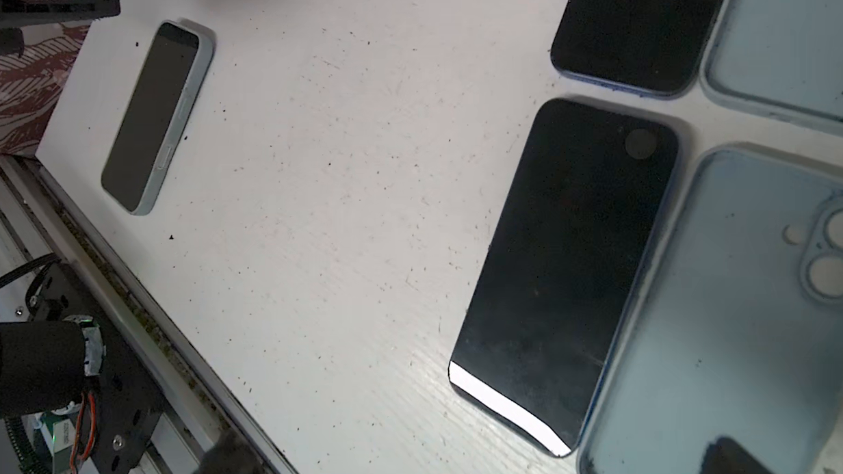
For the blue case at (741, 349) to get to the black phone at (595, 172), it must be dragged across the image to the left.
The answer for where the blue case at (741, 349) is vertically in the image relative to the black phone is down.
